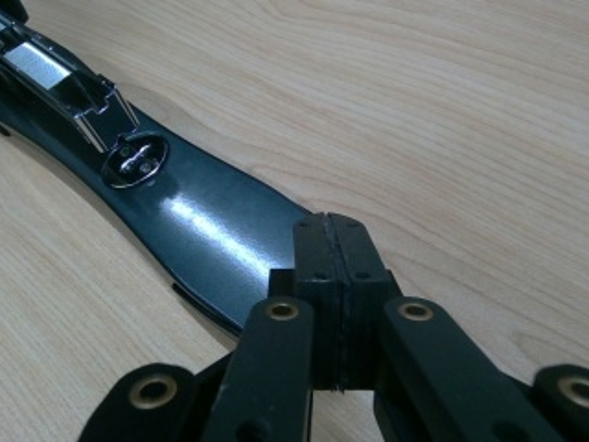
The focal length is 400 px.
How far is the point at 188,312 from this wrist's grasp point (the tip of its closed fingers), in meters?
0.061

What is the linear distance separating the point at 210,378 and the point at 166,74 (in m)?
0.188

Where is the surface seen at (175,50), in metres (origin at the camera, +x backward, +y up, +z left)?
(-0.218, 0.093, 0.065)

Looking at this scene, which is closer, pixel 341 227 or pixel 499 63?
pixel 341 227

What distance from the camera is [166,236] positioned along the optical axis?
143 mm

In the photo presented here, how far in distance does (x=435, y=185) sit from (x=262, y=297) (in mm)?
85

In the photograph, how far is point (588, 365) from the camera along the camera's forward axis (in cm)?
12.3

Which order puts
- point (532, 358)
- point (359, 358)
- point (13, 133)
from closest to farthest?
1. point (359, 358)
2. point (532, 358)
3. point (13, 133)

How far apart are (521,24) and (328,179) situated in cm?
13.6

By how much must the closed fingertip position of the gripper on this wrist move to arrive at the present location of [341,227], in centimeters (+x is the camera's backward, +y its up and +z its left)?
(1.9, 0.5, -0.3)

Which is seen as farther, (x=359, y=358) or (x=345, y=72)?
(x=345, y=72)

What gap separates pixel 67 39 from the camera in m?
0.232

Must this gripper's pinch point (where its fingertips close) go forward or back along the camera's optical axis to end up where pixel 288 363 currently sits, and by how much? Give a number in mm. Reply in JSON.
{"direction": "back", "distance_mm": 57}

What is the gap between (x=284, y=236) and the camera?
0.448 ft

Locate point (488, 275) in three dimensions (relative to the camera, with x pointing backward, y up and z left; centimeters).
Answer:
(-14.0, -1.9, -6.8)

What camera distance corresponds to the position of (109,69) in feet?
0.705

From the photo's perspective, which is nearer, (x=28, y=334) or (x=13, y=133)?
(x=28, y=334)

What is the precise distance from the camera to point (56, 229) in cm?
16.6

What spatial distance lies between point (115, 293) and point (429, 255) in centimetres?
11.8

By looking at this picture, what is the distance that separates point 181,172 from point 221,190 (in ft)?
0.064

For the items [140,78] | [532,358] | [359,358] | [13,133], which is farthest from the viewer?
[140,78]

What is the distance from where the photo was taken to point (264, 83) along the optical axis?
0.198 metres

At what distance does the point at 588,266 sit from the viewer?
0.454ft

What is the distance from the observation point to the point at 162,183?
154 millimetres

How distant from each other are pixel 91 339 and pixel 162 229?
4.7 cm

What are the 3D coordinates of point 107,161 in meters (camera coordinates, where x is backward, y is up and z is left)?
(-0.156, 0.024, 0.073)

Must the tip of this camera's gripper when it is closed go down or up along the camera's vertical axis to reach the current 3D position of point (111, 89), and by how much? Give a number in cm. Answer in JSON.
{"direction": "up", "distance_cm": 5.2}
